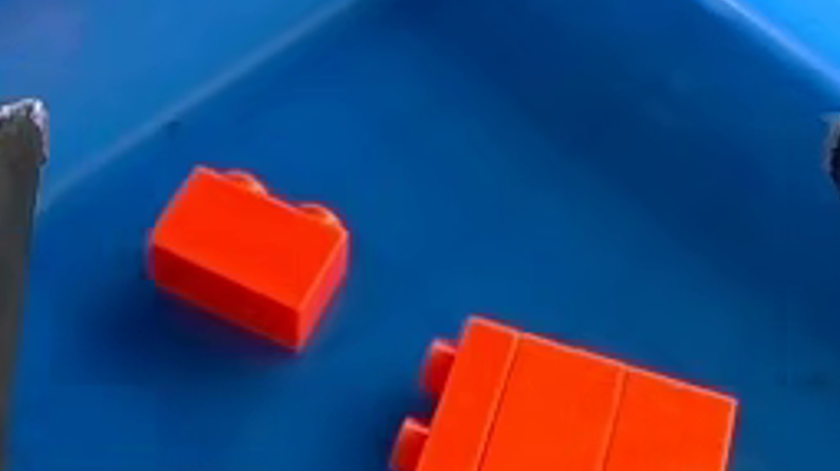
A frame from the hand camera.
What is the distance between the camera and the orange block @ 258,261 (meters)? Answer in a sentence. Relative to the camera, the orange block @ 258,261 sits at a depth of 0.227 meters.
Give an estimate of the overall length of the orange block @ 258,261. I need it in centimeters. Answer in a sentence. The overall length of the orange block @ 258,261 works out to 3.4 centimeters.
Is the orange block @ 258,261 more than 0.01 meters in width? Yes
